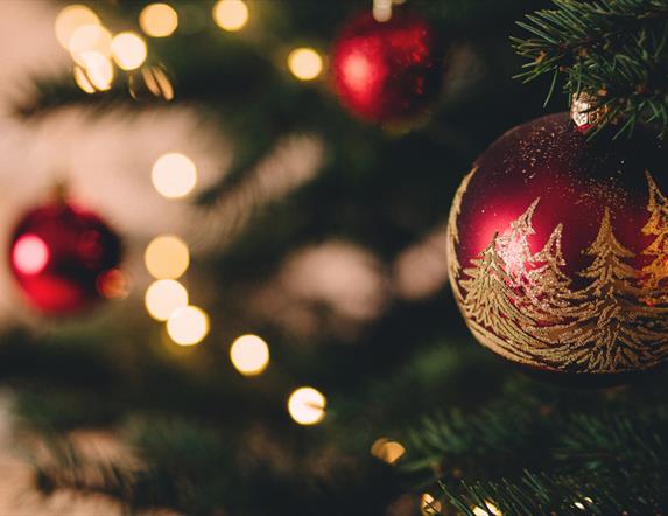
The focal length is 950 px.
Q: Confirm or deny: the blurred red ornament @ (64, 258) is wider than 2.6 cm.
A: Yep
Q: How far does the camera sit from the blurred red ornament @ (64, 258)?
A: 48.9 cm
